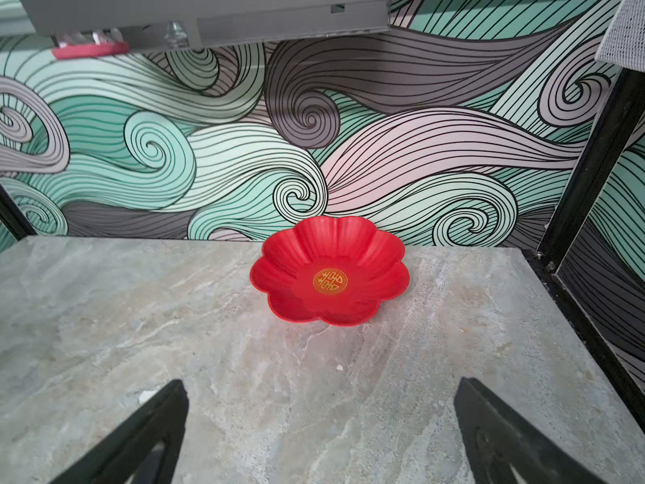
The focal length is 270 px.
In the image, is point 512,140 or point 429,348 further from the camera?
point 512,140

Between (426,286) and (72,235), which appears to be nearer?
(426,286)

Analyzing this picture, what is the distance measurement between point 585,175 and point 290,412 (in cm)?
54.3

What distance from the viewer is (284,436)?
298 millimetres

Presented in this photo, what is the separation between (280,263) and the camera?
488 mm

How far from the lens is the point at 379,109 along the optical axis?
0.44 meters

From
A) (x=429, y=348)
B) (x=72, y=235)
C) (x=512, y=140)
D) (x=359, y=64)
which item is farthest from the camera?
(x=72, y=235)

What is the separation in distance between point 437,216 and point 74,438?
1.991ft

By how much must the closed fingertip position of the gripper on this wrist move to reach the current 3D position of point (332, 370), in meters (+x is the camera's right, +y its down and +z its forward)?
(0.014, 0.106, 0.257)

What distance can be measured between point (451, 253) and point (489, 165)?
15.5 centimetres

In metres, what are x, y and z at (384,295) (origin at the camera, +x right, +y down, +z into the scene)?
(0.092, 0.074, 0.405)

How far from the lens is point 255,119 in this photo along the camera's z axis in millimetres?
480

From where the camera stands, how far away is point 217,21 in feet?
0.95

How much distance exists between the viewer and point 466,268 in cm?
47.8

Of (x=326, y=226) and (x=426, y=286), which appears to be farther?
(x=326, y=226)

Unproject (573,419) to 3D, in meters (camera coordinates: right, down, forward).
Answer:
(0.266, 0.177, 0.292)

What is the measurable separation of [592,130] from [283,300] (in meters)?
0.52

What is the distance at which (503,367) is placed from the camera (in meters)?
0.34

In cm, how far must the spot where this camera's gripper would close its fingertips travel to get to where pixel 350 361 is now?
28.7

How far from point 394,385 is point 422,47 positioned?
42.8cm

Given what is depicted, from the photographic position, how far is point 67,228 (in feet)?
2.24

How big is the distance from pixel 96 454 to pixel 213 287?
1.482 ft

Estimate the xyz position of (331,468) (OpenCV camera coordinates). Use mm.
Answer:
(9, 212, 275)

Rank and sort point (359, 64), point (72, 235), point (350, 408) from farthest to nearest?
point (72, 235)
point (359, 64)
point (350, 408)

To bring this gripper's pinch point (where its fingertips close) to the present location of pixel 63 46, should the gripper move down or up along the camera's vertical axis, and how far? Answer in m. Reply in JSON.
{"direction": "up", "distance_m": 0.262}

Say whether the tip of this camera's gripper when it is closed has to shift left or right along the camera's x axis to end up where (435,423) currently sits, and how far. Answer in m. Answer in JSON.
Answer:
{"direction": "right", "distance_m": 0.124}

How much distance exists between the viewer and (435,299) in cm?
43.4
